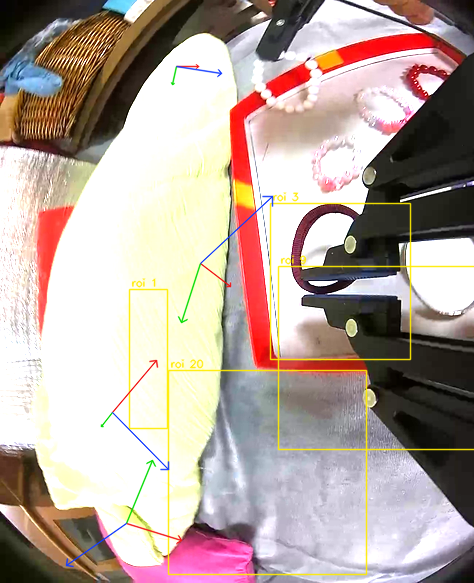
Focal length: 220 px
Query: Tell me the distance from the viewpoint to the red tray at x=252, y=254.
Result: 17.2 centimetres.
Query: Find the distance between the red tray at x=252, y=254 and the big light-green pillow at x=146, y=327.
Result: 9.6 centimetres.
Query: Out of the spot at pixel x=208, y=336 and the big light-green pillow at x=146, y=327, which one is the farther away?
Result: The spot at pixel x=208, y=336.
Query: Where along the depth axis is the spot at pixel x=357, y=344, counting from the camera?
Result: 7.7 centimetres.
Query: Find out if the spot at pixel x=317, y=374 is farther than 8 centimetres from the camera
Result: Yes.
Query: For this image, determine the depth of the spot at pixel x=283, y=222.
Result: 17.3 centimetres.
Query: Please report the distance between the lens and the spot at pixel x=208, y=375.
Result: 17.4 centimetres.
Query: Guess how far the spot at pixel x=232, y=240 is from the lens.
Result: 21.5 centimetres.
